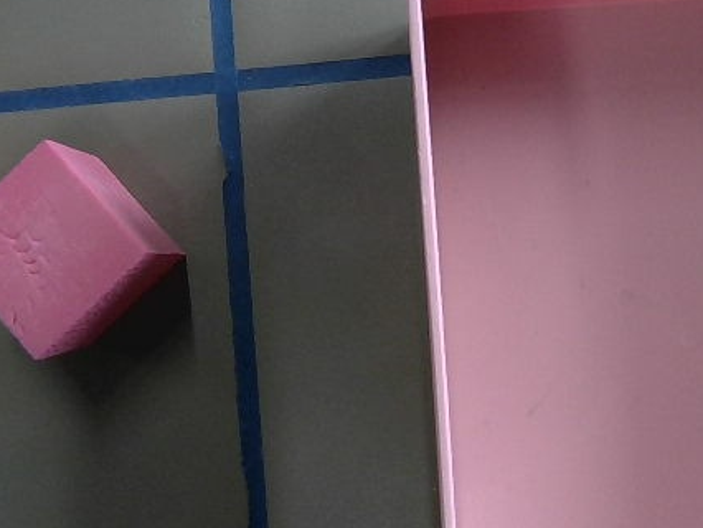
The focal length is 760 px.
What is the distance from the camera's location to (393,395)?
0.353m

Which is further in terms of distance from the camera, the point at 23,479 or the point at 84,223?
the point at 23,479

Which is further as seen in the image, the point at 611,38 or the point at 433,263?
the point at 611,38

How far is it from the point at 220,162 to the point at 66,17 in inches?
3.99

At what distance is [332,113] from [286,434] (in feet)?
0.491

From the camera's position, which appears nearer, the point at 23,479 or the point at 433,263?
the point at 433,263

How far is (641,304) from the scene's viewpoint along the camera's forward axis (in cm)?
34.7

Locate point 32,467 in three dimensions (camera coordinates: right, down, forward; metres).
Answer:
(-0.149, 0.095, 0.357)

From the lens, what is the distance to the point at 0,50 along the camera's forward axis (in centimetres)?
35.1

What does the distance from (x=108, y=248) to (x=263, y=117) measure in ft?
0.323

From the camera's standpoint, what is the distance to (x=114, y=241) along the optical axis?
0.970 ft

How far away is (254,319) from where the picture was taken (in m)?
0.353

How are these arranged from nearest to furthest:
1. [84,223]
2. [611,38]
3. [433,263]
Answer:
1. [433,263]
2. [84,223]
3. [611,38]

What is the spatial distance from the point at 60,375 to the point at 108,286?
8.4 centimetres

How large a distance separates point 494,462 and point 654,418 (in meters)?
0.074

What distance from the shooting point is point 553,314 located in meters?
0.348

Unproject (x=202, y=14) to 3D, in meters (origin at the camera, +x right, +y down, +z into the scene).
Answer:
(-0.070, -0.117, 0.348)

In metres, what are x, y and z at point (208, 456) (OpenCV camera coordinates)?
(-0.066, 0.088, 0.356)

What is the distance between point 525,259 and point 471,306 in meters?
0.032

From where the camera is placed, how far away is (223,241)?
352 millimetres

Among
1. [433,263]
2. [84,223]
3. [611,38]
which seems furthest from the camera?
[611,38]

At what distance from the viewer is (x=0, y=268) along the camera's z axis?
0.296 meters

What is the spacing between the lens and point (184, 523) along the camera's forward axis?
357 mm
